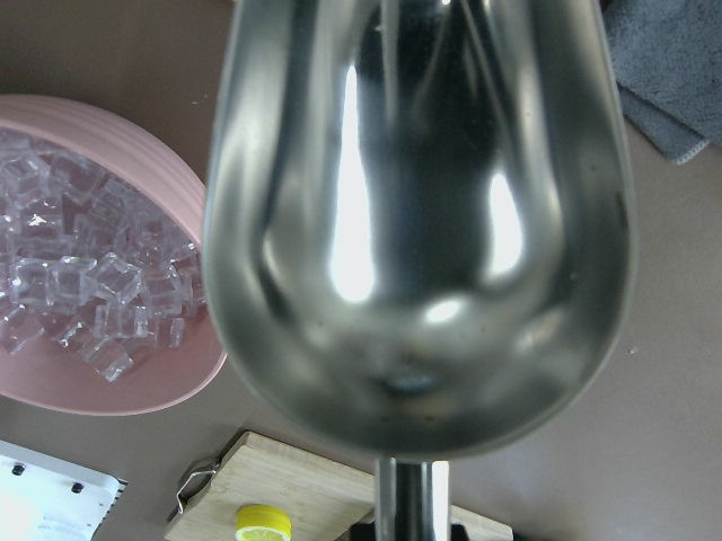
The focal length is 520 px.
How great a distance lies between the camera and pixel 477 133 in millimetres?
143

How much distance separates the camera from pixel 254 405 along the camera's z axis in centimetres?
47.2

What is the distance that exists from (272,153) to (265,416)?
1.269ft

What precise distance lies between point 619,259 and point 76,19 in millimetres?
285

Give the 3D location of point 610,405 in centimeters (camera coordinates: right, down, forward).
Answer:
(21.4, 11.8, 44.9)

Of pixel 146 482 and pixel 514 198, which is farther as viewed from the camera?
pixel 146 482

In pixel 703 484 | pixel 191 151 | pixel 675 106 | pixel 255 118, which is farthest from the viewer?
pixel 703 484

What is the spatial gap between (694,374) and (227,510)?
0.470 meters

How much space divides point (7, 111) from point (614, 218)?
0.785ft

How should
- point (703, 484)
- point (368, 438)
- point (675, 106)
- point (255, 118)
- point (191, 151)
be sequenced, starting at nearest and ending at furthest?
point (368, 438) → point (255, 118) → point (675, 106) → point (191, 151) → point (703, 484)

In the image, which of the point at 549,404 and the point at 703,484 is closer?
the point at 549,404

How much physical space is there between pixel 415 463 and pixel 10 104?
229 millimetres

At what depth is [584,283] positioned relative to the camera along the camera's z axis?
14.7 centimetres

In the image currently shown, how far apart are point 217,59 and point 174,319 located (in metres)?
0.159

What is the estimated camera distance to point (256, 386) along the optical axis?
0.452 feet

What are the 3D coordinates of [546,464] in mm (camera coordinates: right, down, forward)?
(180, 192, 509)

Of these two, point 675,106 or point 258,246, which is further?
point 675,106

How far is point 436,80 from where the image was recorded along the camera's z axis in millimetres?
148

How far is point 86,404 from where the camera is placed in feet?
1.083

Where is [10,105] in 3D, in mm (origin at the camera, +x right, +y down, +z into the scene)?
(-151, -70, 223)

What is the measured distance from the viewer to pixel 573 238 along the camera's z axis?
0.144 metres

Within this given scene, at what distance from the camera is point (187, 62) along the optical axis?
283mm

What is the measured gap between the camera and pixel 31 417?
1.645 ft
